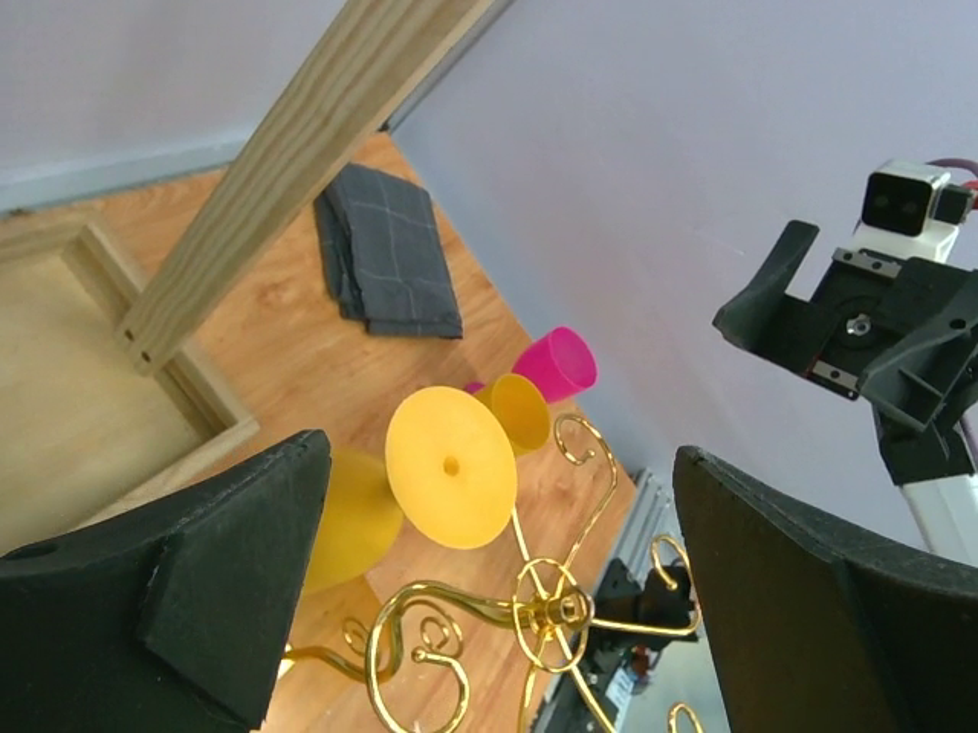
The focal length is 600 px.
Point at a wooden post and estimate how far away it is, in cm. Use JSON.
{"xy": [378, 49], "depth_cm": 28.5}
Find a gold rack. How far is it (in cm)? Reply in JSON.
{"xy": [555, 614], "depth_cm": 30.3}
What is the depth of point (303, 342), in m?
0.658
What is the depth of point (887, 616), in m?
0.065
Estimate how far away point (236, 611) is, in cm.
9.9
